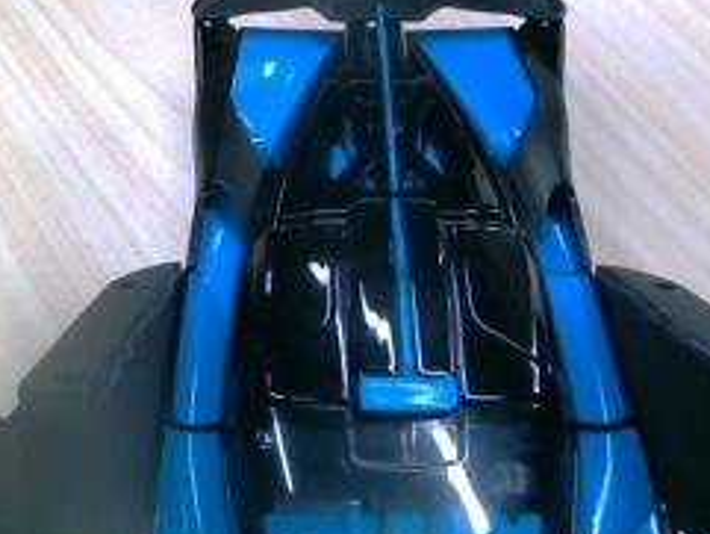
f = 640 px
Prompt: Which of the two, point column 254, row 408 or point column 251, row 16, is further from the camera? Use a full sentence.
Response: Ranking point column 254, row 408 and point column 251, row 16 by depth, the farther comes out as point column 251, row 16.

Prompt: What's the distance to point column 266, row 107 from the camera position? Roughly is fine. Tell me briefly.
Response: The camera depth at point column 266, row 107 is 10 cm.

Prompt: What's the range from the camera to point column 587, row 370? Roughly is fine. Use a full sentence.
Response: The camera is separated from point column 587, row 370 by 8 cm.

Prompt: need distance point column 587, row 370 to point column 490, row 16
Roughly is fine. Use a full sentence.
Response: Going straight from point column 587, row 370 to point column 490, row 16 covers 6 cm.

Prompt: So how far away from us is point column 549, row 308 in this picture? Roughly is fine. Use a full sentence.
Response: From the viewpoint of this photo, point column 549, row 308 is 8 cm away.

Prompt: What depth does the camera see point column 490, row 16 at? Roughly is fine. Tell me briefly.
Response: Point column 490, row 16 sits 10 cm from the camera.

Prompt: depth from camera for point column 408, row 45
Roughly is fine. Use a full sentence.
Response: The picture puts point column 408, row 45 at a depth of 10 cm.

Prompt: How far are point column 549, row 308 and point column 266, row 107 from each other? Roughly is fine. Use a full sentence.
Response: As the crow flies, point column 549, row 308 to point column 266, row 107 is 5 cm.

